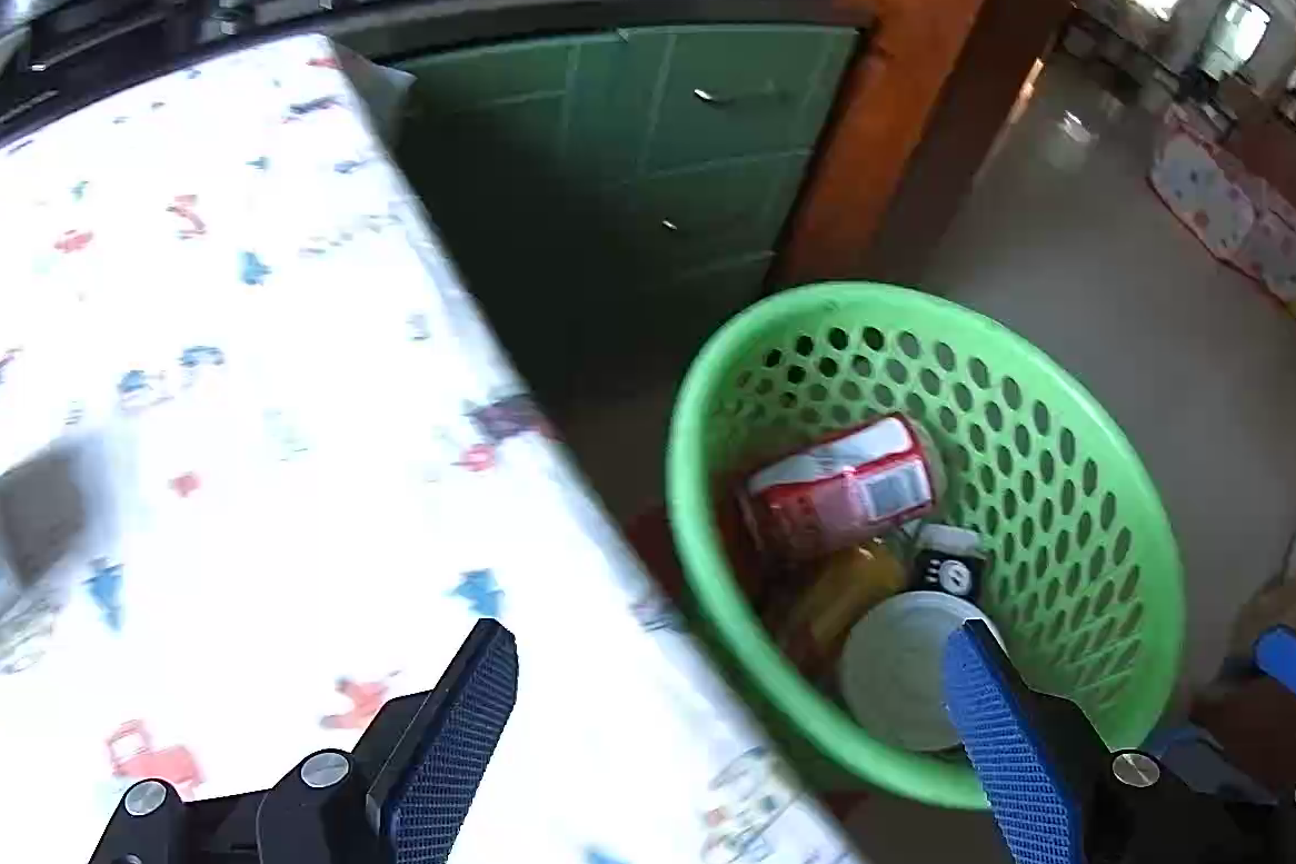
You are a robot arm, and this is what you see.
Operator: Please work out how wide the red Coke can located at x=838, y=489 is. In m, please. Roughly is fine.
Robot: about 0.06 meters
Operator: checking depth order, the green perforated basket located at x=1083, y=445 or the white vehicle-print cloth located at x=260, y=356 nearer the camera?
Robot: the white vehicle-print cloth
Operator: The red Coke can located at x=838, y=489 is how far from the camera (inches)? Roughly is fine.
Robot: about 15 inches
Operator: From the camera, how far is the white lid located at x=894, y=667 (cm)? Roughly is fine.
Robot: about 38 centimeters
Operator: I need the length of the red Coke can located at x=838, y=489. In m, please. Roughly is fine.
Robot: about 0.11 meters
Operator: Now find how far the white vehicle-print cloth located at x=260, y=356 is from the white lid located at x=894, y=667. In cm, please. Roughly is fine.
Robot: about 36 centimeters
